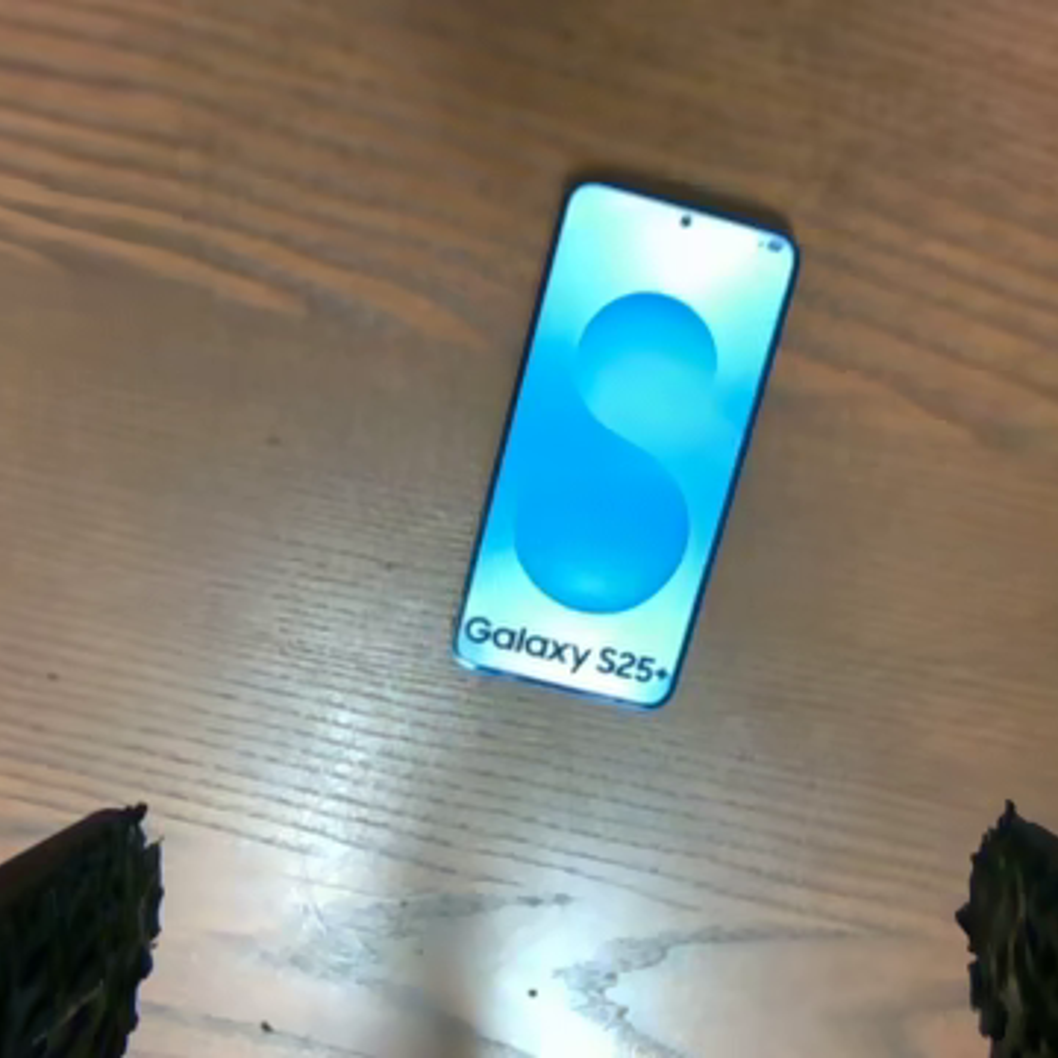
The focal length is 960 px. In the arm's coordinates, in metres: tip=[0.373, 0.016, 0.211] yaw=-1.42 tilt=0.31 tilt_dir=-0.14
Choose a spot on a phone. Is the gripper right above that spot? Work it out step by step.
Phone: at (665, 292)
Spot straight below the gripper: (507, 531)
Error right in the picture ≈ 0.049 m
Error up in the picture ≈ 0.075 m
Picture right, in the arm's axes = (cos(yaw), sin(yaw)) = (cos(-1.42), sin(-1.42)) = (0.150, -0.989)
Picture up, in the arm's axes = (-sin(yaw), cos(yaw)) = (0.989, 0.150)
Move = error right · picture right + error up · picture up = 0.049 · (0.150, -0.989) + 0.075 · (0.989, 0.150) = (0.082, -0.037) m
Target = tip + move = (0.373, 0.016) + (0.082, -0.037) = (0.455, -0.021) m
Length of the move = √(0.082² + (-0.037)²) = 0.090 m
Lined up (within 0.02 m)? 0.090 ≥ 0.02, so no
